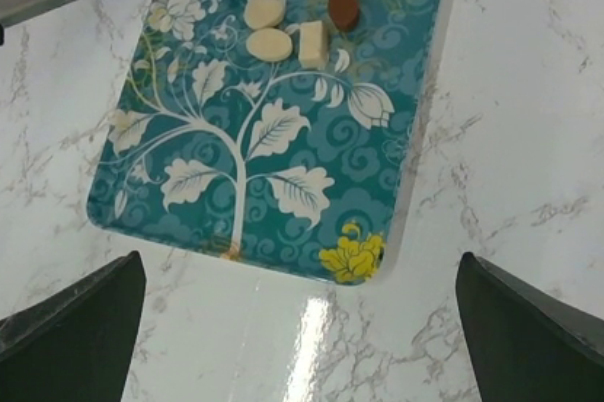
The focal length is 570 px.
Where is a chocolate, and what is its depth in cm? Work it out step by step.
Location: (269, 8)
Edges: (245, 12), (284, 4)
Size in the image = √((284 − 245)² + (12 − 4)²) = 40 px
Physical size ≈ 3.5 cm
Distance from the camera = focal length × physical size ÷ size in the image = 570 × 3.5 ÷ 40 = 49.9 cm
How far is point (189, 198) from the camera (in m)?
0.47
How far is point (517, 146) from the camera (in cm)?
39.7
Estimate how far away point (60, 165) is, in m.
0.54
